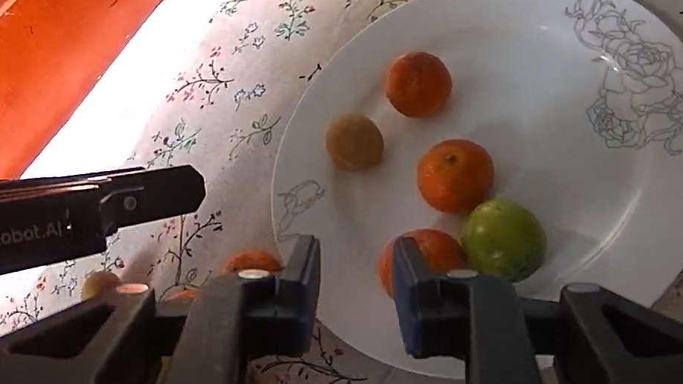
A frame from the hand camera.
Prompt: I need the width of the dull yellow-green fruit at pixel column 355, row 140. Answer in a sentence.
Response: Width-wise, the dull yellow-green fruit at pixel column 355, row 140 comes in at 0.026 meters.

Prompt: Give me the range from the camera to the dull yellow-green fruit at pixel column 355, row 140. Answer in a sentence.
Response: The estimated depth of the dull yellow-green fruit at pixel column 355, row 140 from the camera is 0.258 meters.

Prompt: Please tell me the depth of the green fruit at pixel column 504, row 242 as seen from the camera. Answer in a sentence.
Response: In camera coordinates, the green fruit at pixel column 504, row 242 has a depth of 0.190 meters.

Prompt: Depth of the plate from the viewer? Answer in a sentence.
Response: Looking through the camera, the plate is about 0.232 meters away.

